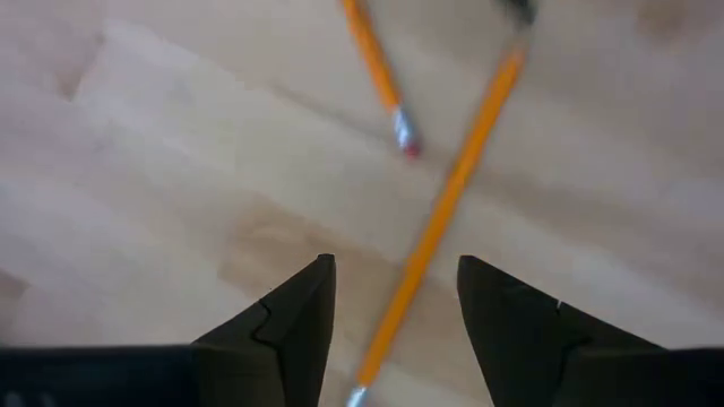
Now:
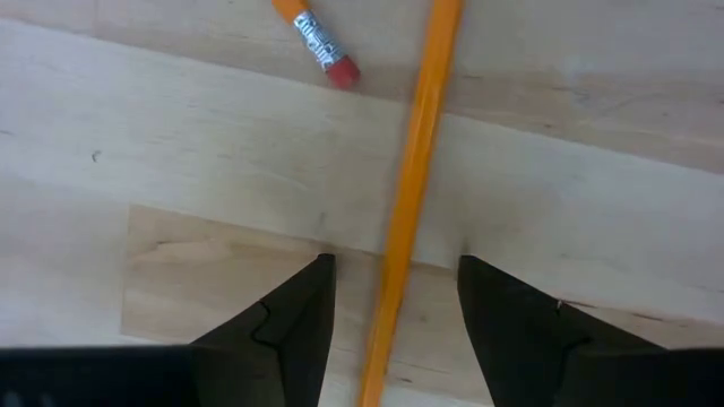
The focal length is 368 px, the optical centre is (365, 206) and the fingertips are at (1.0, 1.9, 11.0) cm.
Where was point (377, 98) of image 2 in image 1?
[426, 173]
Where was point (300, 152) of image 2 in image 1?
[371, 190]
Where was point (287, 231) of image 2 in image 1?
[347, 236]
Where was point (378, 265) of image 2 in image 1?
[398, 273]
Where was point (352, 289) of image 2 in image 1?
[374, 286]
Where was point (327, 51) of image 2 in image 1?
[406, 132]
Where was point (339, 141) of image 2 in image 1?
[398, 191]
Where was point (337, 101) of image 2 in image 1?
[403, 165]
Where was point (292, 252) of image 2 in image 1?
[345, 249]
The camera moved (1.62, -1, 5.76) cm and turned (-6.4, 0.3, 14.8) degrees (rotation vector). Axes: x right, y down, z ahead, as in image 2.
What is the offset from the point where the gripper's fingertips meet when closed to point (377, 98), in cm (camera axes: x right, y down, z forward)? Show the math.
Match in image 1: (426, 173)
Lens distortion: small
With the camera's turn undone = (426, 173) rotated by (6.4, -0.3, -14.8) degrees = (409, 117)
Parallax in x = 409 - 377 = 32 px
Pixels from centre = 409 - 365 = 44 px
Depth = (focal length · move right - pixels from centre · move ahead) / parallax = (368 · 1.62 - 44 · 5.76) / 32 = (596.16 - 253.44) / 32 = 342.72 / 32 = 10.7 cm
Right of the camera = (x - centre x) · depth / focal length = (377 - 365) · 10.7 / 368 = 0.3 cm
Down from the camera = (y - centre y) · depth / focal length = (98 - 206) · 10.7 / 368 = -3.1 cm
From the fingertips = (right, down, depth) - fingertips = (0.3, -3.1, 10.7) - (1.0, 1.9, 11.0) = (-0.7, -5.0, -0.3) cm
Between the fingers? no
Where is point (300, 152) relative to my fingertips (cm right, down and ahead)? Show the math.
Match in image 1: (371, 190)
Lens distortion: small
With the camera's turn undone = (371, 190) rotated by (6.4, -0.3, -14.8) degrees = (359, 148)
Parallax in x = 359 - 300 = 59 px
Pixels from centre = 359 - 365 = -6 px
Depth = (focal length · move right - pixels from centre · move ahead) / parallax = (368 · 1.62 - (-6) · 5.76) / 59 = (596.16 - (-34.56)) / 59 = 630.72 / 59 = 10.7 cm
Right of the camera = (x - centre x) · depth / focal length = (300 - 365) · 10.7 / 368 = -1.9 cm
Down from the camera = (y - centre y) · depth / focal length = (152 - 206) · 10.7 / 368 = -1.6 cm
From the fingertips = (right, down, depth) - fingertips = (-1.9, -1.6, 10.7) - (1.0, 1.9, 11.0) = (-2.9, -3.5, -0.3) cm
Between the fingers? no
